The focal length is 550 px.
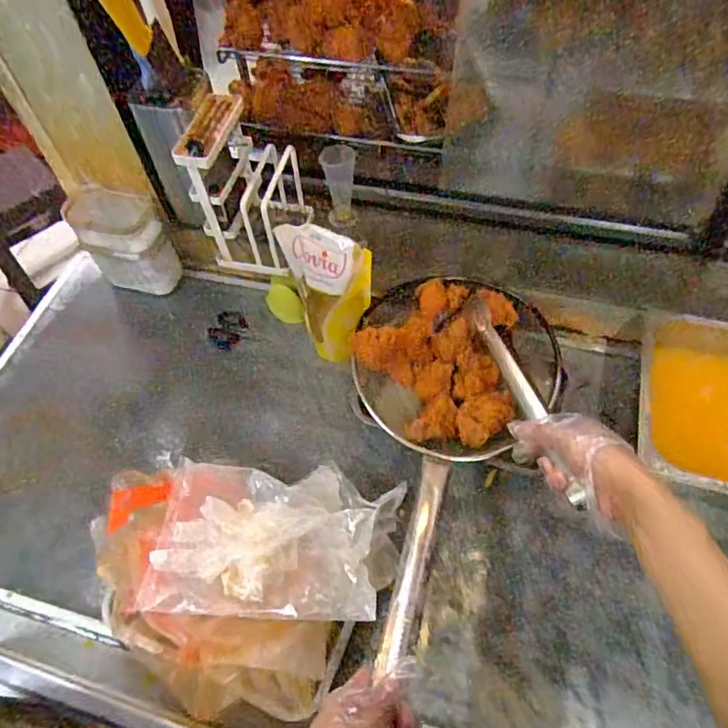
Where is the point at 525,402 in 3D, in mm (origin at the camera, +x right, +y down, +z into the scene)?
(195, 46, 667)

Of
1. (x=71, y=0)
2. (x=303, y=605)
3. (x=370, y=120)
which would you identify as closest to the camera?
(x=303, y=605)

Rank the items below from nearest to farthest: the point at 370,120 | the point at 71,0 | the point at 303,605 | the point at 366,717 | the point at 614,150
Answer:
the point at 366,717 < the point at 303,605 < the point at 71,0 < the point at 614,150 < the point at 370,120

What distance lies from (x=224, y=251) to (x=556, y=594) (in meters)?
0.677

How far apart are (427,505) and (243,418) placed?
36.0 cm

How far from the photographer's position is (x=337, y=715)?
42.7 cm

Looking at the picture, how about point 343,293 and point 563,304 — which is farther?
point 563,304

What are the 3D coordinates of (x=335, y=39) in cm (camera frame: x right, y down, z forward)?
(-5.0, -56.1, 95.3)

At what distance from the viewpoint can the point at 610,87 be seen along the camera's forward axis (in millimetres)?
852

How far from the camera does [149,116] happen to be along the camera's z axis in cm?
80.5

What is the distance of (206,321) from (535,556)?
64.9cm

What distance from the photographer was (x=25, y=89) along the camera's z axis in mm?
809

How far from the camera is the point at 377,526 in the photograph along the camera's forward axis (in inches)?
27.18

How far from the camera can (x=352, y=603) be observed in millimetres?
625

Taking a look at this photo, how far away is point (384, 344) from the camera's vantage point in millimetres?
757

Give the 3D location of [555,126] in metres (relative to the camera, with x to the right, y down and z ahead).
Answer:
(0.315, -0.391, 0.909)

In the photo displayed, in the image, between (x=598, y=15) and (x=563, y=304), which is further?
(x=563, y=304)

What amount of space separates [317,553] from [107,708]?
257mm

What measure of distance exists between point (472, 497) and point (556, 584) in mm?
149

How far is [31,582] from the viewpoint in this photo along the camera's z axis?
748mm

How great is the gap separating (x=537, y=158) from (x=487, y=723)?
0.839 metres

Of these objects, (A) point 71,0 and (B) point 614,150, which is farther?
(B) point 614,150

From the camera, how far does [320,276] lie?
779mm
